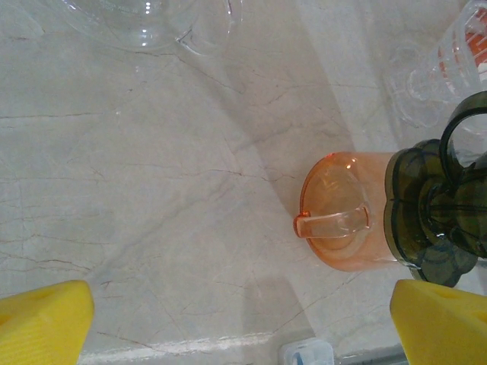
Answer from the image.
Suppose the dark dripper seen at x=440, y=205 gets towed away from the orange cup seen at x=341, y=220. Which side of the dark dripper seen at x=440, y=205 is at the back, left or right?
left
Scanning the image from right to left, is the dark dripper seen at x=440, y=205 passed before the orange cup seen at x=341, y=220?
yes
